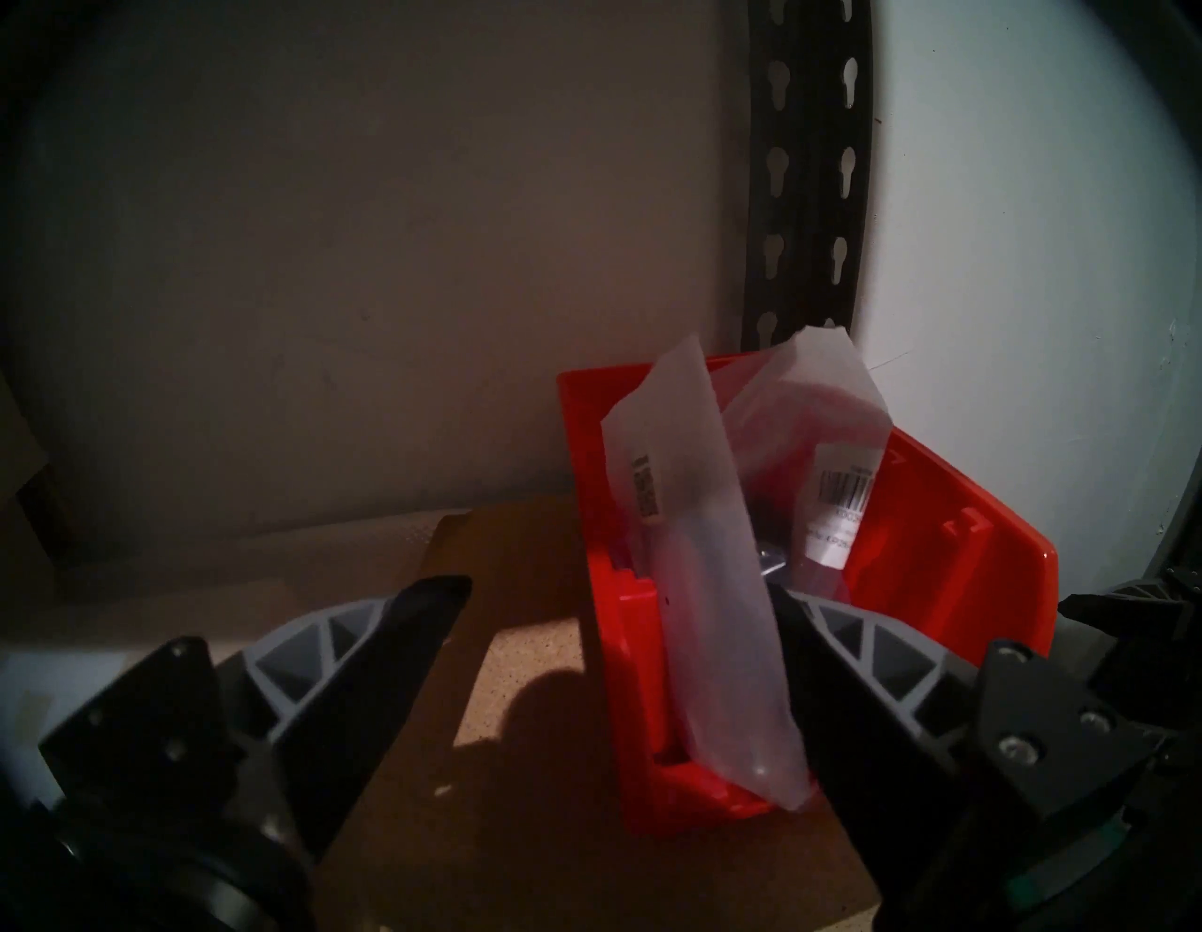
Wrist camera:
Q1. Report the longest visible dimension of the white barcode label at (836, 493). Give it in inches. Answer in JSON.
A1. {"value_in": 1.2}

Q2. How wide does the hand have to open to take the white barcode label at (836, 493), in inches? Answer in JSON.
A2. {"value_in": 0.6}

